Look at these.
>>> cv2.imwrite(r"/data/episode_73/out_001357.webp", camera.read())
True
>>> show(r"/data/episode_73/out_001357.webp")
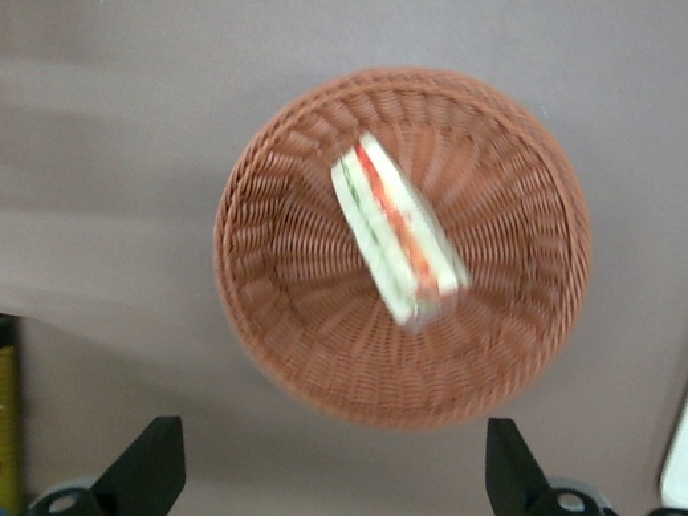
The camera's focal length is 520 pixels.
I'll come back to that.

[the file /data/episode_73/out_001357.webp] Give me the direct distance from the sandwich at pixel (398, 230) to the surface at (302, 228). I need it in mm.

approx. 121mm

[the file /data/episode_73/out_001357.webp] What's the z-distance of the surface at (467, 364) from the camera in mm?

approx. 447mm

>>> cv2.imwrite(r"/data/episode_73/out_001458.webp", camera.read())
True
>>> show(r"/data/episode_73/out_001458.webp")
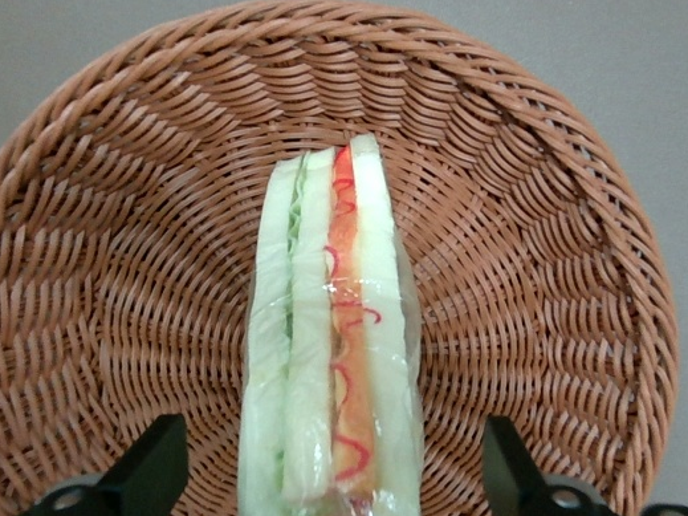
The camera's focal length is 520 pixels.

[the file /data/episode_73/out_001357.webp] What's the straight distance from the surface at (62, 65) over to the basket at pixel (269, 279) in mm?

approx. 244mm

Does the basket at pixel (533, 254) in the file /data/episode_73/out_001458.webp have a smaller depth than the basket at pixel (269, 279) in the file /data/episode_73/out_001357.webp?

yes

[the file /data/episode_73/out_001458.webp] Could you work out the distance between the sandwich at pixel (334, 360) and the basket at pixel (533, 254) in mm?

approx. 128mm

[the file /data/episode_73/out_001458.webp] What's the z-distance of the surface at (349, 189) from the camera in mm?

approx. 175mm

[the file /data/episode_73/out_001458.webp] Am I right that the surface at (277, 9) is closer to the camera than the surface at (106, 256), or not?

yes

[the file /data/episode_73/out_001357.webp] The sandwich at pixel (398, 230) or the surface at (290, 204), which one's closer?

the sandwich at pixel (398, 230)

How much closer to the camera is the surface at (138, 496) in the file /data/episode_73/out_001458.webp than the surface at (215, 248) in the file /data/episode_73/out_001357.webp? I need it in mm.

287mm

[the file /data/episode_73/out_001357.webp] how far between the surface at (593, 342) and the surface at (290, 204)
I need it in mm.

approx. 300mm

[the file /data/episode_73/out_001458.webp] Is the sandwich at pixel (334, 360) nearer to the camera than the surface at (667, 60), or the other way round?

the sandwich at pixel (334, 360)

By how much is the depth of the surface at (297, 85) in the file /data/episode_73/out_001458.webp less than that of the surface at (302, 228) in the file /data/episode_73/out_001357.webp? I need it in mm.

229mm

